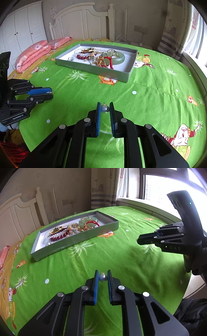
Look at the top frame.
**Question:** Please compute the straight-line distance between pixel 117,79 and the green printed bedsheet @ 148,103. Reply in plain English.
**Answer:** That's roughly 9.7 centimetres.

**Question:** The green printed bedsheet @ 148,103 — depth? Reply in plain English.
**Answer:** About 15.0 centimetres.

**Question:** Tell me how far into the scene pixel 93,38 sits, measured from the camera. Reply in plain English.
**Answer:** That's 109.9 centimetres.

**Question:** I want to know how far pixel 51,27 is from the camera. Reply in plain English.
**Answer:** Estimated at 117.2 centimetres.

